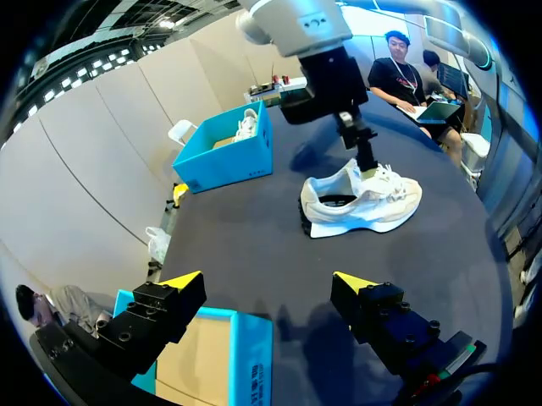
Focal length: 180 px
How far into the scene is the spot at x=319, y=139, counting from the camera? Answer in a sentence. The image puts the spot at x=319, y=139 at a depth of 60.2 cm.
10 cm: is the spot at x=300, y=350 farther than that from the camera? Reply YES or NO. YES
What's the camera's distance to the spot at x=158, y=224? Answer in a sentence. The camera is separated from the spot at x=158, y=224 by 168.5 cm.
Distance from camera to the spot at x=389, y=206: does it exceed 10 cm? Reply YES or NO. YES
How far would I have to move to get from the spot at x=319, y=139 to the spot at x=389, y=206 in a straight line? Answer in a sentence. The distance of the spot at x=319, y=139 from the spot at x=389, y=206 is about 39.8 cm.
